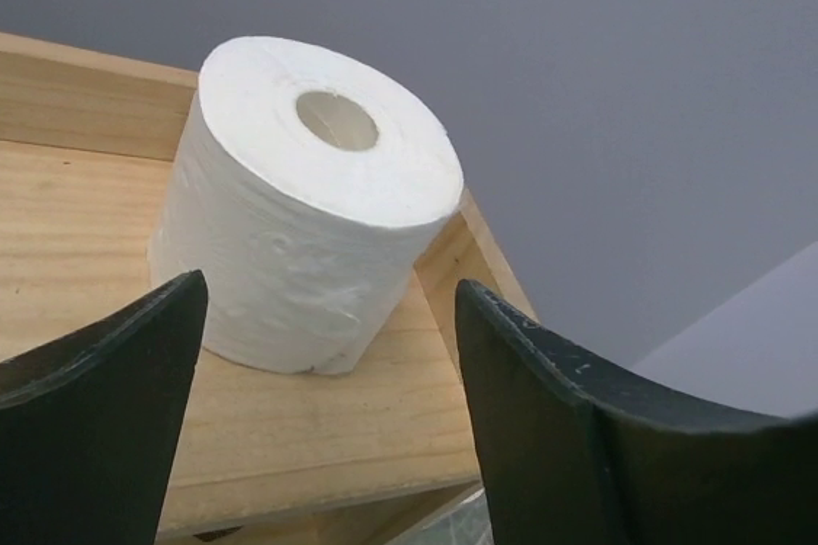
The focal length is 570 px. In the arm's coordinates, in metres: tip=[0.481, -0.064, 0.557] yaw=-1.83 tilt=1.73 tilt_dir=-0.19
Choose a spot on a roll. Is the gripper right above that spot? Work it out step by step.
Roll: pixel (307, 204)
Going straight down, the gripper lands at: (218, 468)
Offset right in the image: about -0.006 m, ignoring height (the point only appears right of the landing spot because of the viewpoint)
Offset up in the image: about 0.042 m
Image right, in the arm's axes = (cos(yaw), sin(yaw)) = (cos(-1.83), sin(-1.83)) = (-0.256, -0.967)
Image up, in the arm's axes = (-sin(yaw), cos(yaw)) = (0.967, -0.256)
Move = offset right * image right + offset up * image up = -0.006 * (-0.256, -0.967) + 0.042 * (0.967, -0.256) = (0.042, -0.005) m
Goal = tip + move = (0.481, -0.064) + (0.042, -0.005) = (0.523, -0.069) m
Distance to move = sqrt(0.042^2 + (-0.005)^2) = 0.042 m
Lined up (within 0.02 m)? 0.042 >= 0.02, so no
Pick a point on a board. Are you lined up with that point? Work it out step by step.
Board: pixel (19, 233)
Going straight down, the gripper lands at: (218, 468)
Offset right in the image: about -0.106 m
Offset up in the image: about 0.080 m
Image right, in the arm's axes = (cos(yaw), sin(yaw)) = (cos(-1.83), sin(-1.83)) = (-0.256, -0.967)
Image up, in the arm's axes = (-sin(yaw), cos(yaw)) = (0.967, -0.256)
Move = offset right * image right + offset up * image up = -0.106 * (-0.256, -0.967) + 0.080 * (0.967, -0.256) = (0.104, 0.082) m
Goal = tip + move = (0.481, -0.064) + (0.104, 0.082) = (0.585, 0.018) m
Distance to move = sqrt(0.104^2 + 0.082^2) = 0.132 m
Lined up (within 0.02 m)? 0.132 >= 0.02, so no
